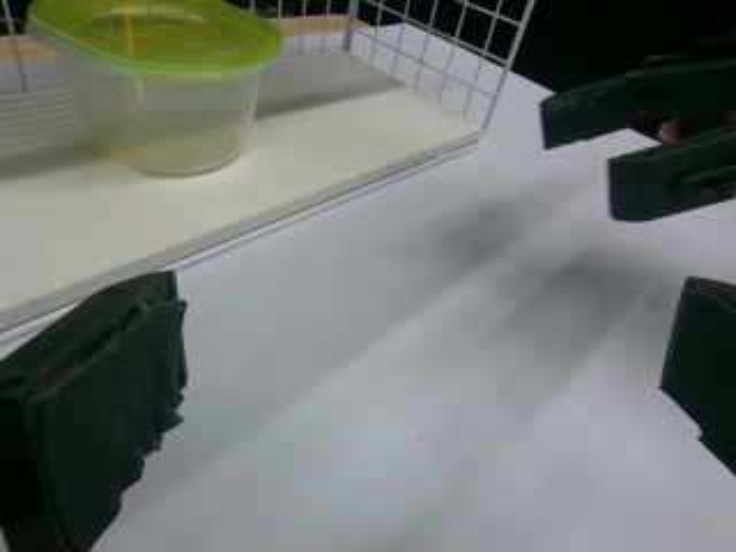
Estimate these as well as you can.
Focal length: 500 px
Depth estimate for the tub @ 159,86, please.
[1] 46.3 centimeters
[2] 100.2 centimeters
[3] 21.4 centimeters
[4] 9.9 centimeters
[3]
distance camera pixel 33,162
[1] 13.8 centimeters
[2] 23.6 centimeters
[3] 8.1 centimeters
[2]
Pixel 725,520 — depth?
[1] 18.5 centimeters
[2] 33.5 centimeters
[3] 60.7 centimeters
[1]
